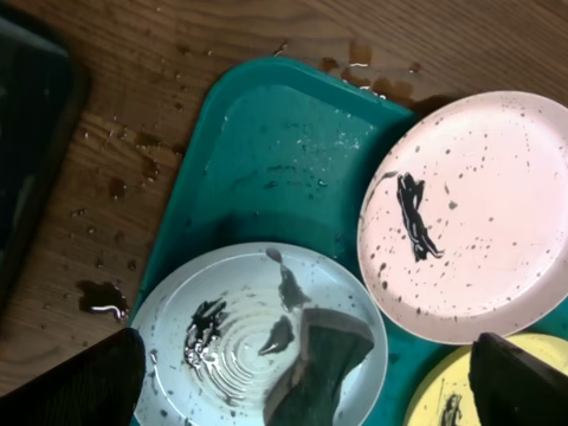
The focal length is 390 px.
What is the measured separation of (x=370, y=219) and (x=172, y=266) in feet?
0.473

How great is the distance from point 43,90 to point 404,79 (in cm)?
23.4

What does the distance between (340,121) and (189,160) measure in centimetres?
10.5

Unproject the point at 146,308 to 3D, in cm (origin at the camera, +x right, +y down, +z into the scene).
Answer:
(-9.3, 6.5, 26.7)

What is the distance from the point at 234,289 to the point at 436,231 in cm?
15.4

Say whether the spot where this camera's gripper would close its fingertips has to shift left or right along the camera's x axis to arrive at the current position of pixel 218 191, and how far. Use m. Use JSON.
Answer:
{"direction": "left", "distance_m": 0.050}

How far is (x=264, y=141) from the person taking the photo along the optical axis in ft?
0.865

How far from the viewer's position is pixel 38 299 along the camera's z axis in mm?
272

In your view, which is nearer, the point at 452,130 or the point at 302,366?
the point at 452,130

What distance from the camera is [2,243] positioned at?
25.7 cm

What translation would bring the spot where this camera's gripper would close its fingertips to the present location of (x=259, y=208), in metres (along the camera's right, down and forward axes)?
(-0.022, -0.037, 0.177)

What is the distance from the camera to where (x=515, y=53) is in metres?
0.272

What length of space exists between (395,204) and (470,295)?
0.103 metres

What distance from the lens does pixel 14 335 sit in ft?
0.901

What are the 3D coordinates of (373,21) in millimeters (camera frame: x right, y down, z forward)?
(61, -131, 259)

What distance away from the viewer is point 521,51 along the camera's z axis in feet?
0.894

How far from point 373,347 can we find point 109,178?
0.215 m

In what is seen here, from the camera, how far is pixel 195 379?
0.290 metres

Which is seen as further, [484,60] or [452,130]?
[484,60]

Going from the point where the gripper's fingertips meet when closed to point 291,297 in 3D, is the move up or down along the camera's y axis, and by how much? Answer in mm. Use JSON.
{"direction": "down", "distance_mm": 29}

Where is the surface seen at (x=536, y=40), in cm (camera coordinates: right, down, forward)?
(18.8, -12.8, 27.2)

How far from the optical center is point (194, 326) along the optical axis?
0.282 meters

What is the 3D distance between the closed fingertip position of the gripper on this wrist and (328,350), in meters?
0.189

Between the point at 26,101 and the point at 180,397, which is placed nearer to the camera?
the point at 26,101

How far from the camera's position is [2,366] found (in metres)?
0.278
